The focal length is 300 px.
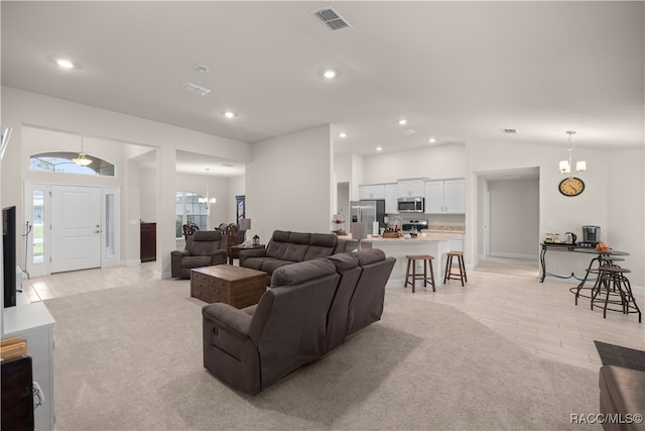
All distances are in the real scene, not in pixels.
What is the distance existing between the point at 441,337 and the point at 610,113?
10.9 ft

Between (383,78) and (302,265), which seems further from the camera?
(383,78)

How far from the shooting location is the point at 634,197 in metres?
5.33

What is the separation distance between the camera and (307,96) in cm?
443

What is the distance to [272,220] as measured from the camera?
23.1 ft

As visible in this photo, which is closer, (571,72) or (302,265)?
(302,265)

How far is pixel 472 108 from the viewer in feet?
14.3

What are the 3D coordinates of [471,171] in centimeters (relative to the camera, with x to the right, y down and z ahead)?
(355, -106, 723)

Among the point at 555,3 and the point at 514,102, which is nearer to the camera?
the point at 555,3

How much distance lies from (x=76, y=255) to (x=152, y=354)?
574 centimetres

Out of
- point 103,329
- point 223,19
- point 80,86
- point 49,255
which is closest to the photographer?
point 223,19

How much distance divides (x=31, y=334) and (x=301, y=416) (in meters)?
1.69

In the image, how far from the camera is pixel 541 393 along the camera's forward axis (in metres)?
2.32

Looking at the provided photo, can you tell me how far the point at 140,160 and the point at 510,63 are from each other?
26.1 feet

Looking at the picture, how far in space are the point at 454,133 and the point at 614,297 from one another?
3.94 metres

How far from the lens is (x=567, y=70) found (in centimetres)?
274

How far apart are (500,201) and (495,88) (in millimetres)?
6627

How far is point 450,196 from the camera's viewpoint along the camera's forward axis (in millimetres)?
7629

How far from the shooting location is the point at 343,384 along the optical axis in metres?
2.41

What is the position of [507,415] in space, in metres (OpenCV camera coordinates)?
(1.27, 1.37, 2.08)

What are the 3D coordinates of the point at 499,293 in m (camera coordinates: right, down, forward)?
(3.03, 1.33, 5.19)

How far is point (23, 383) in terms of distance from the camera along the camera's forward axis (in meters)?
1.36

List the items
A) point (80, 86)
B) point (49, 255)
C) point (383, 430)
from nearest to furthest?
point (383, 430) → point (80, 86) → point (49, 255)
